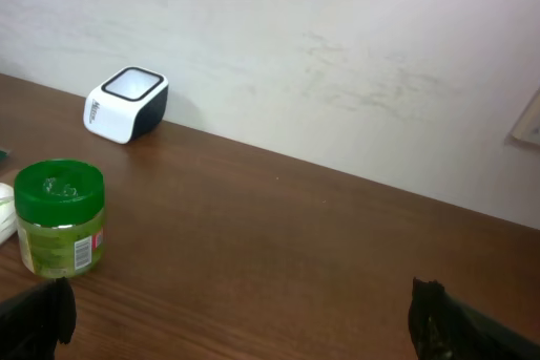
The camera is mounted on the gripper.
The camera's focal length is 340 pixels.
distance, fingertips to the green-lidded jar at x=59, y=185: 221 mm.
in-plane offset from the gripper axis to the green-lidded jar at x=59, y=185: 137 mm to the left and 45 mm down.
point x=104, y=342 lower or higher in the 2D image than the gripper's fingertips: Lower.
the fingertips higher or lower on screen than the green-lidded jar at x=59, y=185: Lower.
